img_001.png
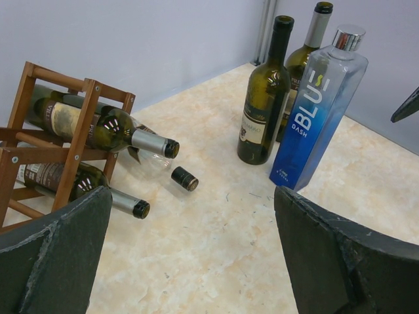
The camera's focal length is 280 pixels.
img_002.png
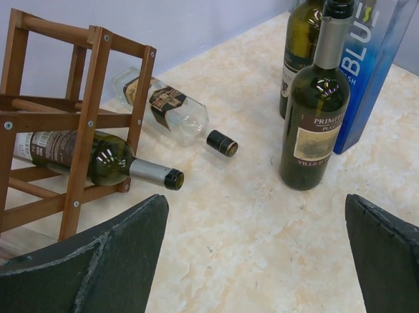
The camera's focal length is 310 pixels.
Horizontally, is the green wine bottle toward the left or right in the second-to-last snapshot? left
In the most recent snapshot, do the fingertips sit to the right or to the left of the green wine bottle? left
